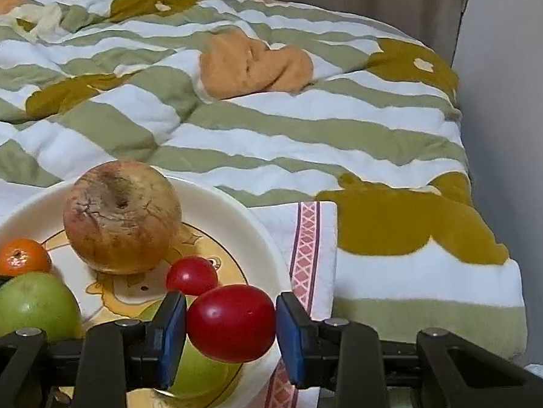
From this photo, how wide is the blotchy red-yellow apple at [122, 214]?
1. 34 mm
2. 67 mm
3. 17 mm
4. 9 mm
2
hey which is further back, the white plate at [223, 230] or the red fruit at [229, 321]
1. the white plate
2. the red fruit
1
